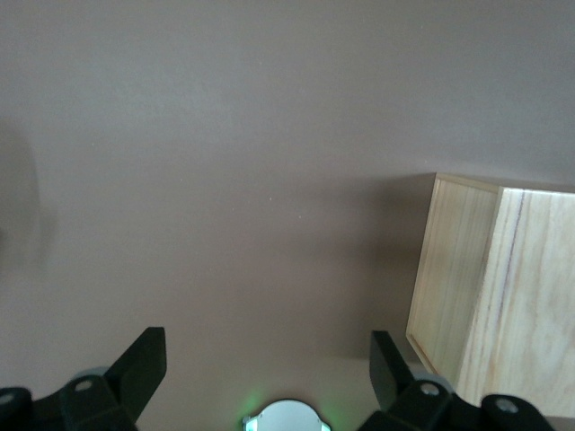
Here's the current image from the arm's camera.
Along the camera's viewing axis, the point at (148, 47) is 61.1 centimetres out.
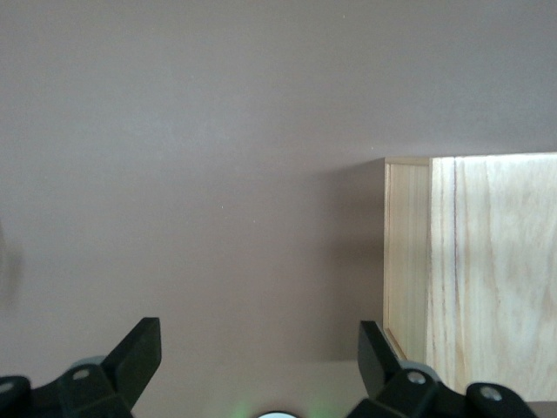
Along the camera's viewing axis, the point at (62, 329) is 69.2 centimetres out.
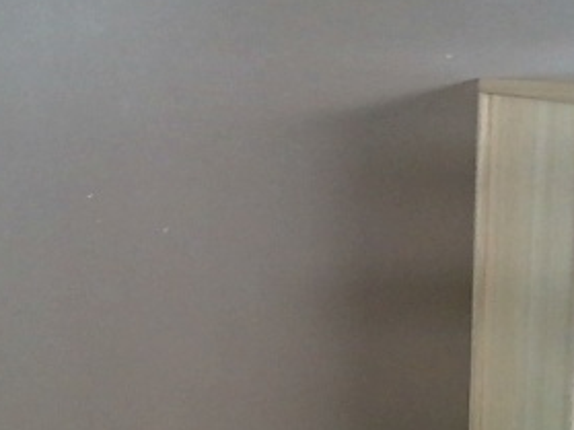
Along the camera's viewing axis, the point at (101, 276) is 64.7 centimetres out.
